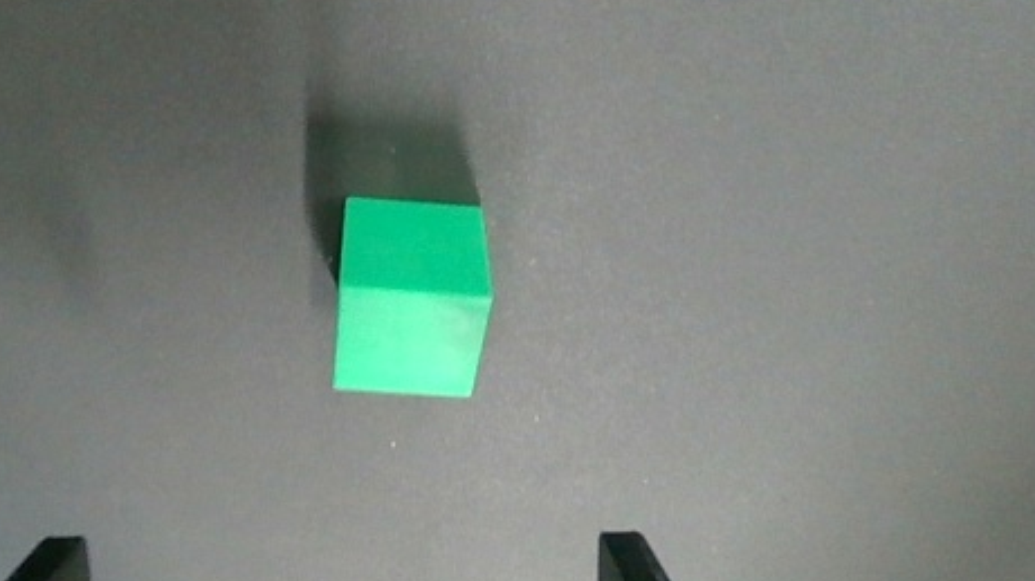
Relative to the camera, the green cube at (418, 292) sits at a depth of 196 mm.
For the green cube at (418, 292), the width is 34 mm.
